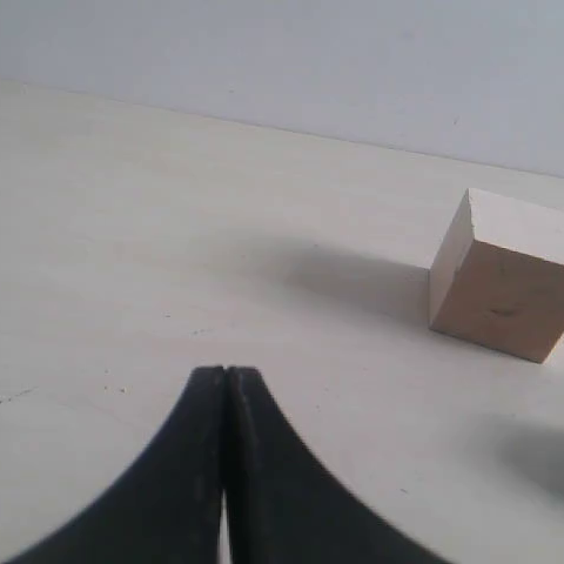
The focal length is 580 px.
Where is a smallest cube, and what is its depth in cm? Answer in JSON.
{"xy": [515, 270], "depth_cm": 37.5}
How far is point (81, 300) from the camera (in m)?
0.386
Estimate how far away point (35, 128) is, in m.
0.575
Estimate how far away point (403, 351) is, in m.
0.393
